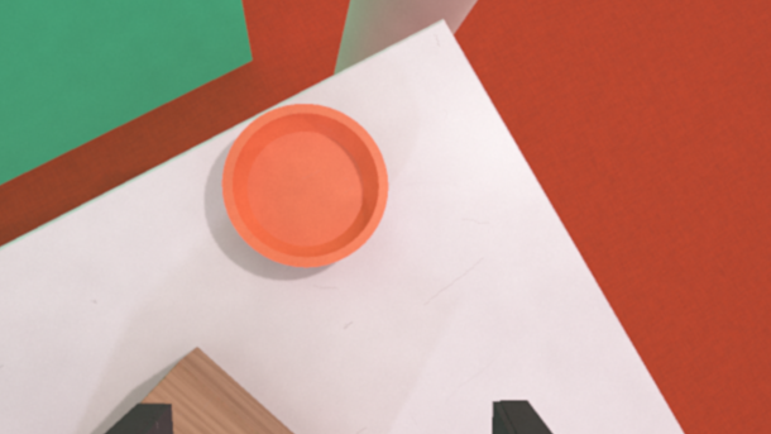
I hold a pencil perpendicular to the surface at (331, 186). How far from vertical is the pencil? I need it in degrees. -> 0
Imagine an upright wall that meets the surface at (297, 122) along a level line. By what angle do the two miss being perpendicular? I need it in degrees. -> 65
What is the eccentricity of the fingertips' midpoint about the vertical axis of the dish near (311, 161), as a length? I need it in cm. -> 8
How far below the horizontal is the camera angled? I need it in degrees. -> 78
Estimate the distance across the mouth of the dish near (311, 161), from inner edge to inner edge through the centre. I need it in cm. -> 7
